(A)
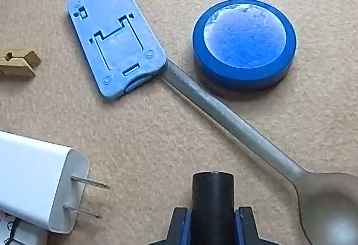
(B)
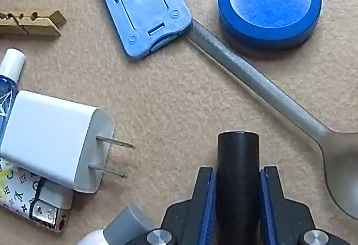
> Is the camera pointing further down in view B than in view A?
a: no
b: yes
b
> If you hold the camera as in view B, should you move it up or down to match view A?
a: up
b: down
a
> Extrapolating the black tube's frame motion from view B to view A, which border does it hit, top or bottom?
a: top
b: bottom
b
